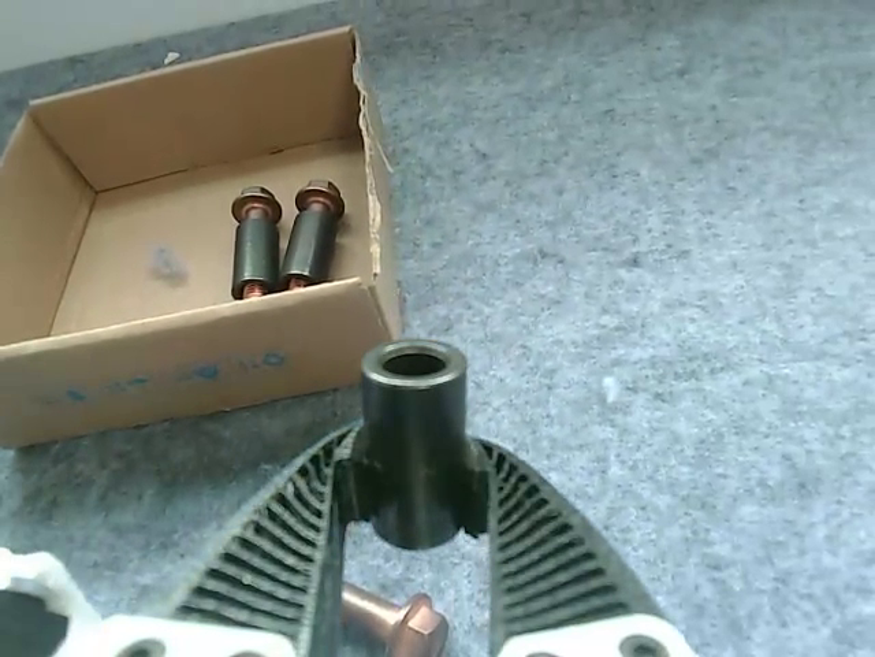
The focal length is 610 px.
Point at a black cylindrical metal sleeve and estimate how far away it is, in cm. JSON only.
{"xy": [256, 242], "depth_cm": 24.8}
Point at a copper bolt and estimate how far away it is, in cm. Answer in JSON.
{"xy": [412, 630], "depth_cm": 15.7}
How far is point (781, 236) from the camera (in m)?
0.228
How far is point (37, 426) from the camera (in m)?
0.216
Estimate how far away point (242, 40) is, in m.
0.385
